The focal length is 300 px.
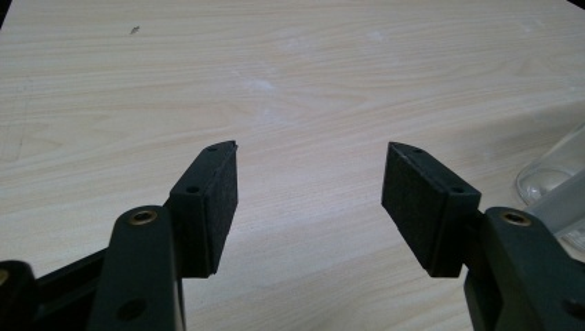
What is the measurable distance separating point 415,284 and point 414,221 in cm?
10.3

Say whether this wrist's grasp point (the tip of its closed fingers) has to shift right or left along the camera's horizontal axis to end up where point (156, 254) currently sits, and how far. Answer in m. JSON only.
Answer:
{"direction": "left", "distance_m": 0.032}

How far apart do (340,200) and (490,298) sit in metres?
0.137

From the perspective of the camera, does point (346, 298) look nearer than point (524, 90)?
Yes

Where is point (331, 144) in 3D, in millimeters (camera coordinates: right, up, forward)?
(31, 17, 235)

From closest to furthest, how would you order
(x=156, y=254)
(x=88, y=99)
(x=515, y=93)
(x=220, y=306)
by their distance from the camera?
1. (x=156, y=254)
2. (x=220, y=306)
3. (x=88, y=99)
4. (x=515, y=93)

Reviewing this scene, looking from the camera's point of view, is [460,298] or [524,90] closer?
[460,298]

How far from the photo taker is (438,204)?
3.13 inches

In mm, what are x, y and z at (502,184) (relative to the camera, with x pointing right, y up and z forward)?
(165, -14, 233)

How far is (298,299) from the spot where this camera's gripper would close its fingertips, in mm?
94

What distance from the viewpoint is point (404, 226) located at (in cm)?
9.8

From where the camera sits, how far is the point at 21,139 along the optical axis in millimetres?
200

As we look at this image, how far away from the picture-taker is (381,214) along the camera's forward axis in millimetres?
201

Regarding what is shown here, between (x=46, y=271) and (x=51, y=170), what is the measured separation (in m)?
0.068

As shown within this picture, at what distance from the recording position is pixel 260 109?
24.8cm

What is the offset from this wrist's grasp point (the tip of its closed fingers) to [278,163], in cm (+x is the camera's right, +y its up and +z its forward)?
(-1.5, -0.3, 10.9)

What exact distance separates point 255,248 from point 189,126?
0.360ft

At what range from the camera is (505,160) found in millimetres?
249

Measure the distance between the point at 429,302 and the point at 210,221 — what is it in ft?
0.486

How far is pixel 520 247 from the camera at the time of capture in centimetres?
6.3

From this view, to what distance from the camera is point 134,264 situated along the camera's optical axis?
0.191 feet

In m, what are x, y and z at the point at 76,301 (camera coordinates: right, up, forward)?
(-0.045, -0.028, 0.062)

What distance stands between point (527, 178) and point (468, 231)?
197 millimetres

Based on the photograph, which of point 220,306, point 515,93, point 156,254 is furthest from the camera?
point 515,93

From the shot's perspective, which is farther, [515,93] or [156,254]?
[515,93]

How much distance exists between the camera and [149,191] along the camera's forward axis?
0.189m

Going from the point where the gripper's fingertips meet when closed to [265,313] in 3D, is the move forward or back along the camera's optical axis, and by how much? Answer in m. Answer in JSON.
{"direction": "forward", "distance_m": 0.047}
